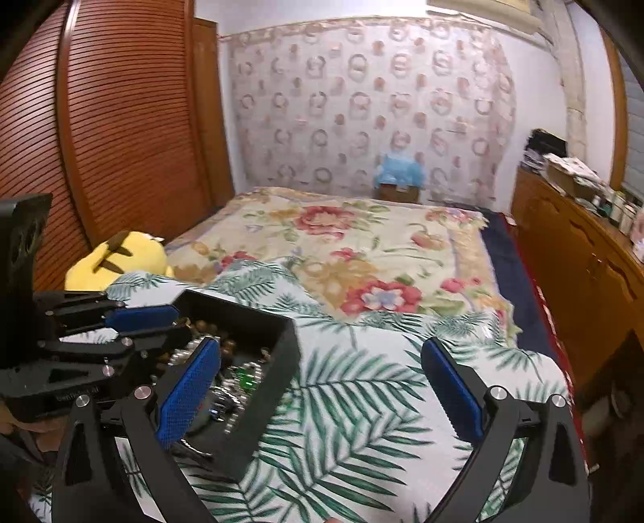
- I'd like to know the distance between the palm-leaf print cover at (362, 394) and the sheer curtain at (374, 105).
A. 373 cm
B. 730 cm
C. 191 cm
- C
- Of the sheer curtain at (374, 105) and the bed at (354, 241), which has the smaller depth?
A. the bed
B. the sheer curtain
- A
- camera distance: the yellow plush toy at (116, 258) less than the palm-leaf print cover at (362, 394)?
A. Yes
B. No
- B
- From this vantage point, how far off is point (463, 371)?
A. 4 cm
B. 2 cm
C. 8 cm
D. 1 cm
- C
